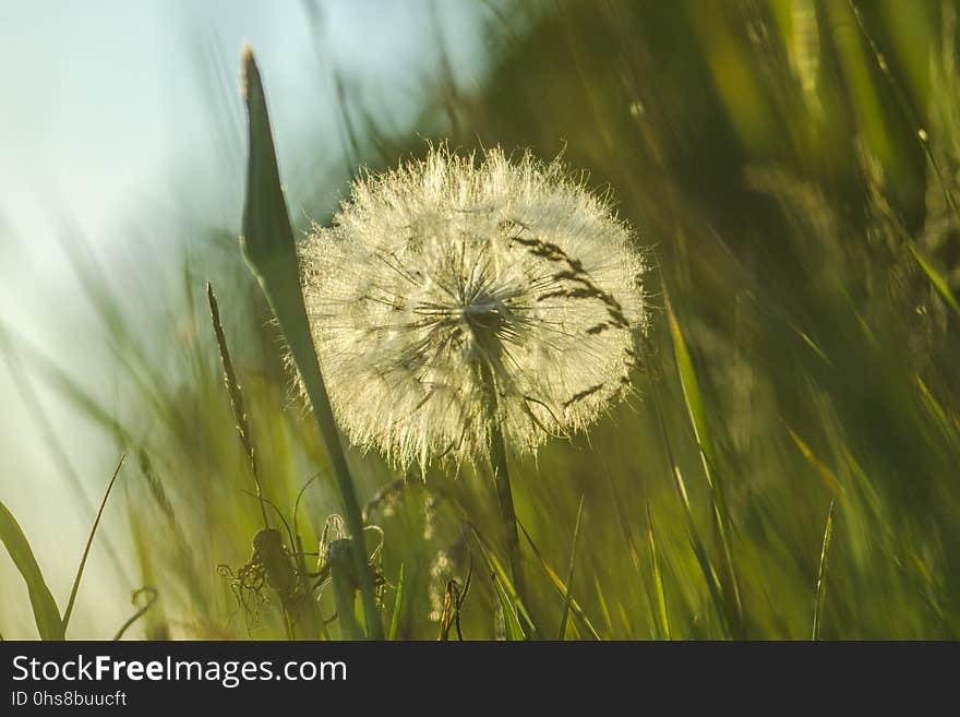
### Estimate, in the real 3D scene, the distance from the spot at pixel (463, 184) to the white dandelion puff at (472, 306). Use inches. Number only.
1.1

### Let me know the depth of the white dandelion puff at (472, 306). Use inches. Number only.
12.6

### I need to know which of the spot at pixel (851, 612) and the spot at pixel (463, 184) is farther from the camera.
spot at pixel (463, 184)

### Checking: how far is the spot at pixel (478, 235) from my camera right now? Use inches. Number only.
12.8

### How far is the spot at pixel (342, 372) from where the picture was taken? Use inches. Number only.
12.5

